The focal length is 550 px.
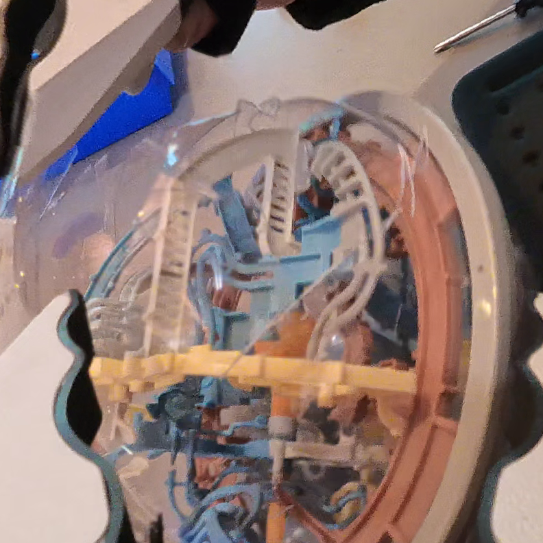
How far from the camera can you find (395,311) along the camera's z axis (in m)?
0.143

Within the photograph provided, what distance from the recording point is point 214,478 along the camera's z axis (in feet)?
0.477

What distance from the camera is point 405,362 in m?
0.139

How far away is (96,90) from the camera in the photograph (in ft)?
0.511

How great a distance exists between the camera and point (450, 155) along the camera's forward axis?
0.150m

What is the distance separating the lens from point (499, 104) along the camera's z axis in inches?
13.46

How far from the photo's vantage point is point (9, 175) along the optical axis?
0.523 ft
